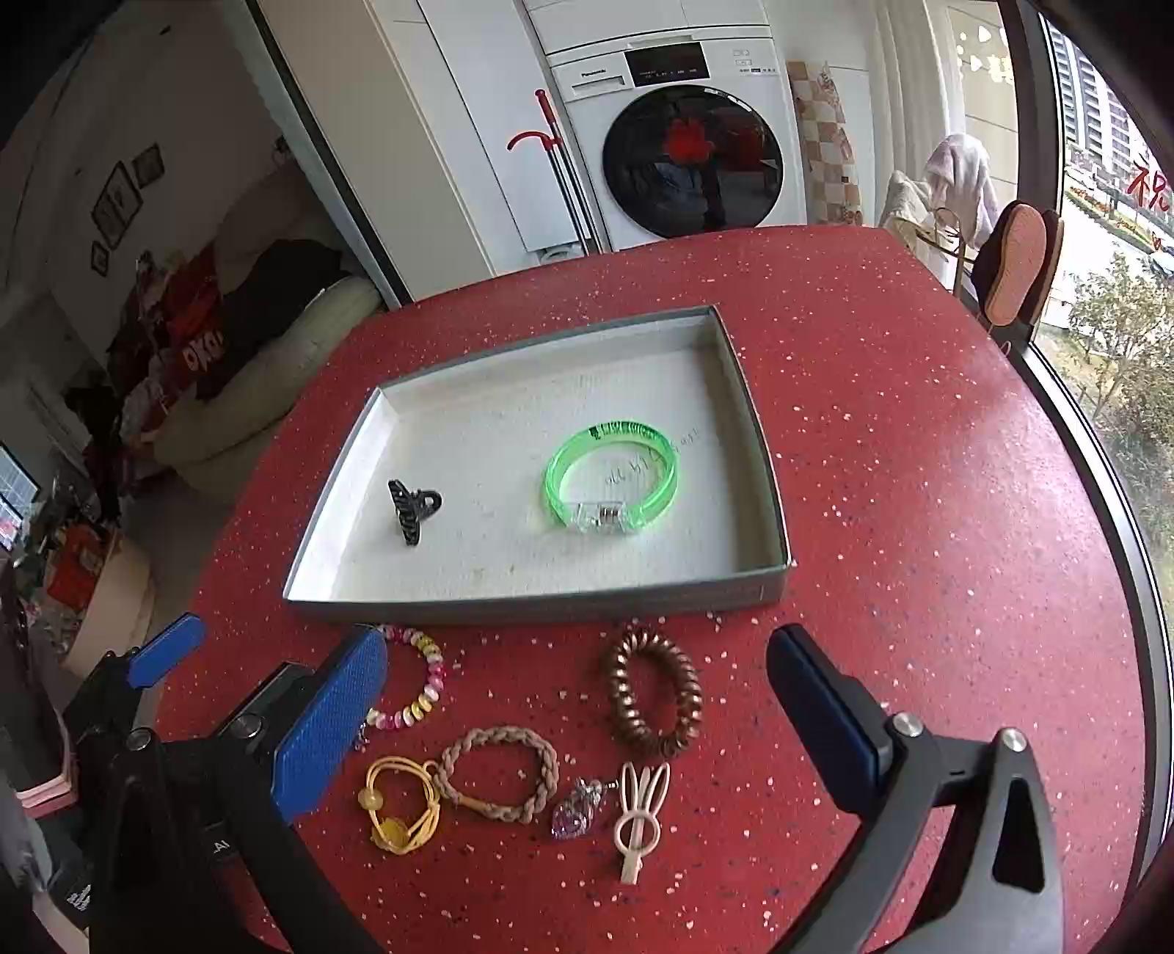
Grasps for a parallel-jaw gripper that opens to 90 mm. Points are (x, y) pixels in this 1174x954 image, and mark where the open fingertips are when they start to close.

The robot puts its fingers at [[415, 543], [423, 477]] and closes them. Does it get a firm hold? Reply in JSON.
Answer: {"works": false, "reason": "slips"}

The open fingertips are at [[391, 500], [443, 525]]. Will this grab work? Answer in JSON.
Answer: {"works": true}

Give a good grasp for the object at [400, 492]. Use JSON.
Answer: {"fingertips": [[388, 506], [447, 518]]}

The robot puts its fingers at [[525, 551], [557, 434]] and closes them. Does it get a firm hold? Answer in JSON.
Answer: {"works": false, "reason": "slips"}

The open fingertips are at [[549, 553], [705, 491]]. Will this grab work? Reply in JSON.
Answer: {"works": false, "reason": "slips"}

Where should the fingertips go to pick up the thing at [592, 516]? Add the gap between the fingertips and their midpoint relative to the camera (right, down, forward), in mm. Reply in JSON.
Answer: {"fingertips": [[539, 505], [684, 451]], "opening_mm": 90, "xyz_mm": [21, -13, 259]}

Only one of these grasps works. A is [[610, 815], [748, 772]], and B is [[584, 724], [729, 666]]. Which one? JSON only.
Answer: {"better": "B", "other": "misses"}

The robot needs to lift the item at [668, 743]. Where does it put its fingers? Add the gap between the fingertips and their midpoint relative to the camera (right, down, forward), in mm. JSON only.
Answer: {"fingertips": [[592, 714], [721, 670]], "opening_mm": 60, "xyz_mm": [36, 84, 182]}

